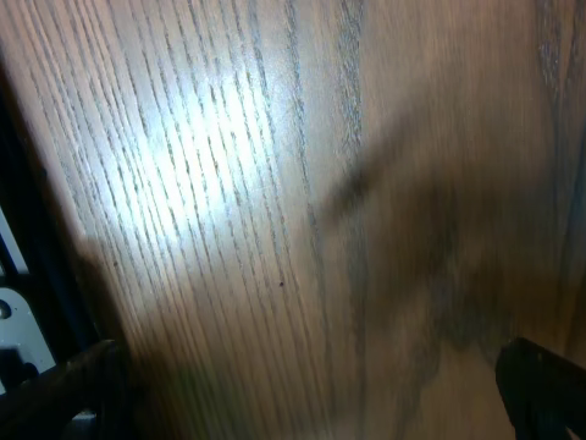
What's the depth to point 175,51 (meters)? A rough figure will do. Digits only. 0.15
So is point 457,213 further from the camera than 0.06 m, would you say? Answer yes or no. yes
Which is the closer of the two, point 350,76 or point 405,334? point 350,76
